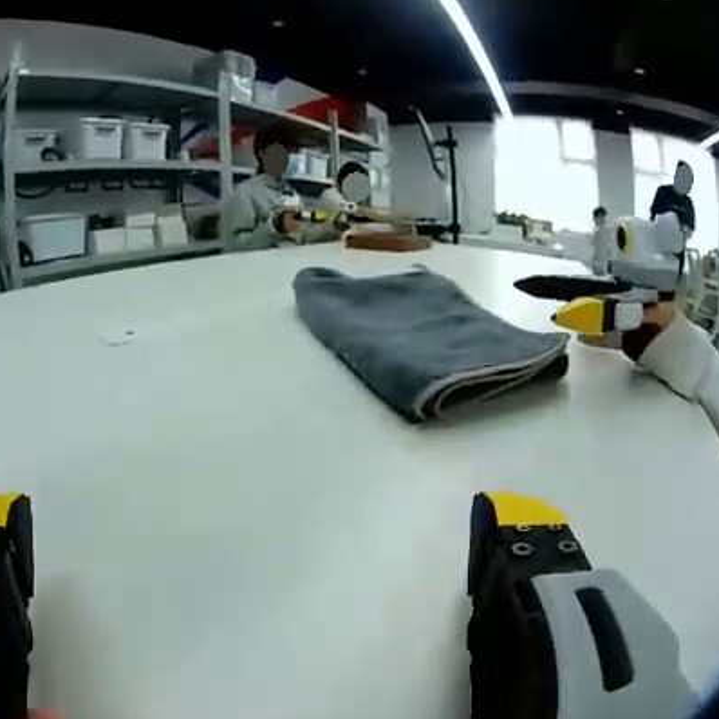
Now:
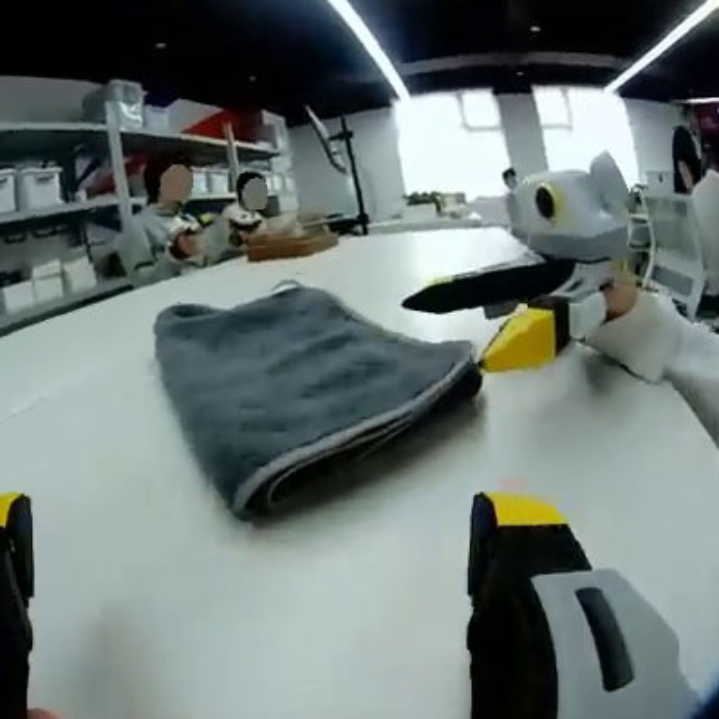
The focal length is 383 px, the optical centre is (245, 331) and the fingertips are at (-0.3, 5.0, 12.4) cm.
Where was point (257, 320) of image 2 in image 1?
[395, 290]
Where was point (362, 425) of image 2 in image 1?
[501, 366]
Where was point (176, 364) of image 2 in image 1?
[324, 312]
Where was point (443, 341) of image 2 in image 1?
[545, 333]
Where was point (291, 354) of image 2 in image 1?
[429, 319]
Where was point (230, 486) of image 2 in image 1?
[406, 395]
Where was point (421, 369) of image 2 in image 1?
[530, 345]
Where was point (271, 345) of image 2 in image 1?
[409, 310]
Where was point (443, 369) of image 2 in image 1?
[547, 347]
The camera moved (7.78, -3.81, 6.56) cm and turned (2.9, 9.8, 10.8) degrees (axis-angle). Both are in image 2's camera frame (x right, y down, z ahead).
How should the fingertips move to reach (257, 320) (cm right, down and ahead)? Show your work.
In image 1: (395, 290)
Lens distortion: too large to triangulate
Depth: about 37.2 cm
Right of the camera = (x - centre x) * depth / focal length = (257 - 245) * 37.2 / 383 = 1.2 cm
Down from the camera = (y - centre y) * depth / focal length = (320 - 331) * 37.2 / 383 = -1.1 cm
From the fingertips = (right, down, depth) - fingertips = (1.2, -1.1, 37.2) - (-0.3, 5.0, 12.4) = (1.5, -6.1, 24.8) cm
Is that point where the fingertips would close? no
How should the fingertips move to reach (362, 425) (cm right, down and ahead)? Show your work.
In image 1: (501, 366)
Lens distortion: too large to triangulate
Depth: about 17.0 cm
Right of the camera: about 5.5 cm
Down from the camera: about 4.4 cm
From the fingertips = (right, down, depth) - fingertips = (5.5, 4.4, 17.0) - (-0.3, 5.0, 12.4) = (5.8, -0.6, 4.6) cm
Is that point where the fingertips would close? no
